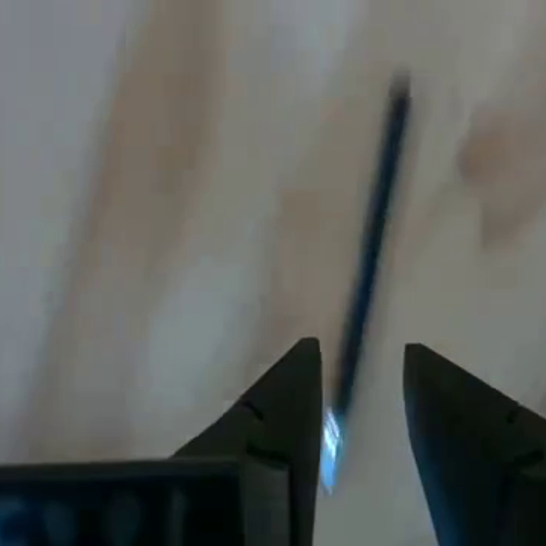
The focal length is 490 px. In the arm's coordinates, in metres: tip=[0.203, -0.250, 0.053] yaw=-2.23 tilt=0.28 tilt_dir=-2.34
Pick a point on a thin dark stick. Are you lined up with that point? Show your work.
Thin dark stick: pixel (369, 241)
Where the gripper would land: (315, 286)
Offset right in the picture ≈ 0.017 m
Offset up in the picture ≈ 0.012 m
Picture right, in the arm's axes = (cos(yaw), sin(yaw)) = (cos(-2.23), sin(-2.23)) = (-0.612, -0.790)
Picture up, in the arm's axes = (-sin(yaw), cos(yaw)) = (0.790, -0.612)
Move = offset right * picture right + offset up * picture up = 0.017 * (-0.612, -0.790) + 0.012 * (0.790, -0.612) = (-0.001, -0.021) m
Target = tip + move = (0.203, -0.250) + (-0.001, -0.021) = (0.202, -0.271) m
Distance to move = sqrt((-0.001)^2 + (-0.021)^2) = 0.021 m
Lined up (within 0.02 m)? 0.021 >= 0.02, so no
